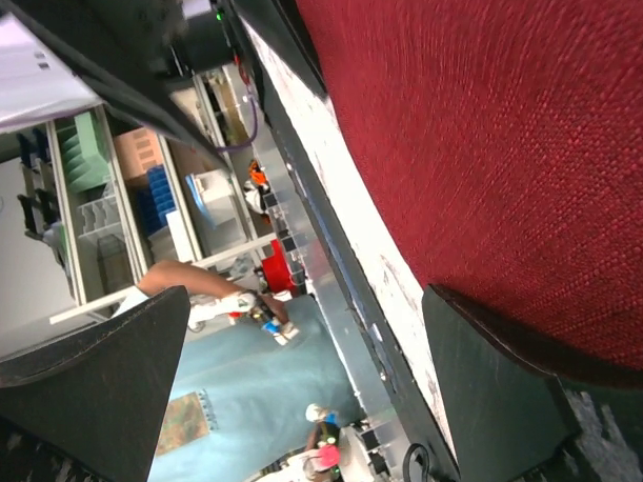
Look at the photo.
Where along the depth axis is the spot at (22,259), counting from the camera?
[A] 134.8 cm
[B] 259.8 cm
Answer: [B]
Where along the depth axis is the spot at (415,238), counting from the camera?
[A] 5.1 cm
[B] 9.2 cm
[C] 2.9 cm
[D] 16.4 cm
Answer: [D]
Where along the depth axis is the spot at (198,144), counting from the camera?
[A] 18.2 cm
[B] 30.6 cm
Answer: [A]
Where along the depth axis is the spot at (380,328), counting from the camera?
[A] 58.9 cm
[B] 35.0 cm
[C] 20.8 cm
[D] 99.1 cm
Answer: [B]
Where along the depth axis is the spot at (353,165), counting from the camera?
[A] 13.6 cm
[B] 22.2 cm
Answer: [B]
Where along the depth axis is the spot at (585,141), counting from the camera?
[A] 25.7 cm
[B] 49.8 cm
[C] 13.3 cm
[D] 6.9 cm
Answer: [D]
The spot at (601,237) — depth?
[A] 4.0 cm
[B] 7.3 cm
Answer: [B]
